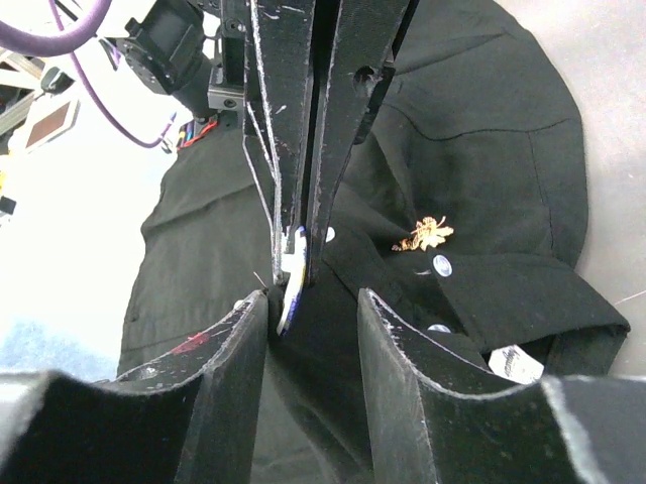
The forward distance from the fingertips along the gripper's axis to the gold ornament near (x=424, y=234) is 0.102 meters.
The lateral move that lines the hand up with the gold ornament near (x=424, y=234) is 0.075 meters to the right.
